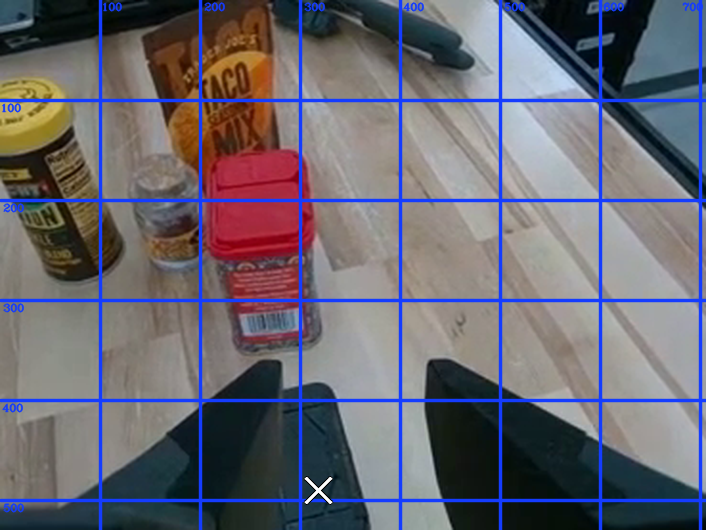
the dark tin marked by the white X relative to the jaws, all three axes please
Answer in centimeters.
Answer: left by 0.7, down by 7.1 and forward by 6.3
